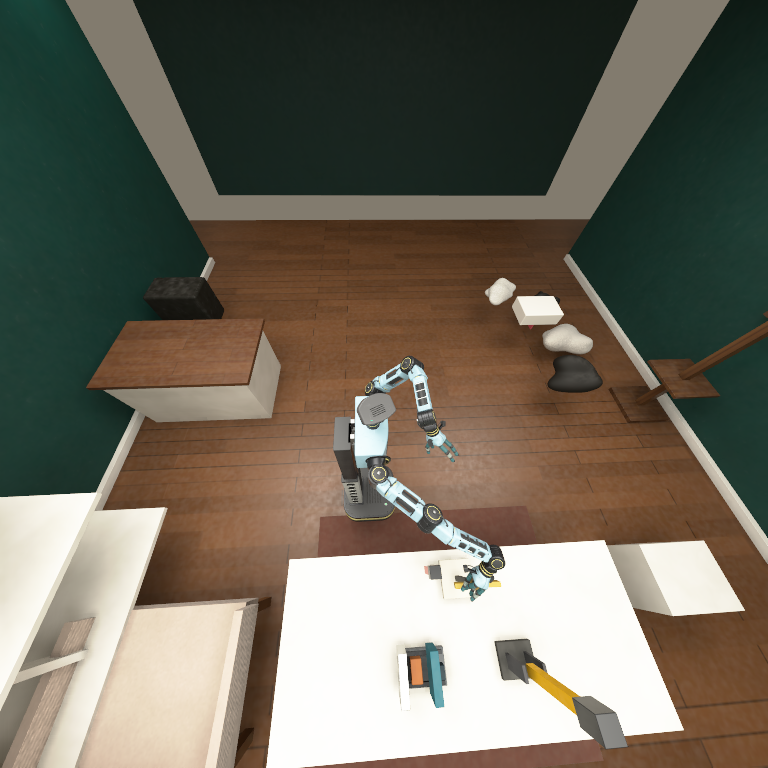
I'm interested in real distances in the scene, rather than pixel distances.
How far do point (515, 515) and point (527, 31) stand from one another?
21.699 feet

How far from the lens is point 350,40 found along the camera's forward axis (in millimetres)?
3962

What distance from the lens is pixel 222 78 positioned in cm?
420.8

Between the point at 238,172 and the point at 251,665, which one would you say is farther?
the point at 238,172

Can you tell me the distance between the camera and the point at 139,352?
2.431m

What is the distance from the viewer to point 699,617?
6.984 feet

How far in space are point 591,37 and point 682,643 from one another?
294.23 inches

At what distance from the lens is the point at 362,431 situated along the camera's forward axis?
4.220 feet

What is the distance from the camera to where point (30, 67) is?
2087 mm

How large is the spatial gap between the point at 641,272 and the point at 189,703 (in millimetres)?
5663

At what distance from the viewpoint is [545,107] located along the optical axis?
4.679 metres

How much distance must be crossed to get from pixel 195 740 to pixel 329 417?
7.150ft

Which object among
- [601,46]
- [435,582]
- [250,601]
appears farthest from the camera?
[601,46]

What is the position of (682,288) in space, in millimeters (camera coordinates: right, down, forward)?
(3287, -1051, 2981)

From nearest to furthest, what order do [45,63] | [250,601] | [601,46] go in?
1. [250,601]
2. [45,63]
3. [601,46]

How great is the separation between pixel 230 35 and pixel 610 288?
21.397 ft

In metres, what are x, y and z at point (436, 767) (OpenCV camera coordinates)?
(0.329, 2.402, 1.696)

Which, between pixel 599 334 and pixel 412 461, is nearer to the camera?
pixel 412 461

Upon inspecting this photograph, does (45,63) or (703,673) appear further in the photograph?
(45,63)

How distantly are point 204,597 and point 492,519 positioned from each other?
2453 millimetres

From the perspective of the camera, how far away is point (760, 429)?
7.927ft

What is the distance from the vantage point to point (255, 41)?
392.5cm

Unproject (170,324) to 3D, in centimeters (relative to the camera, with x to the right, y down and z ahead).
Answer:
(-206.4, -57.5, 261.8)
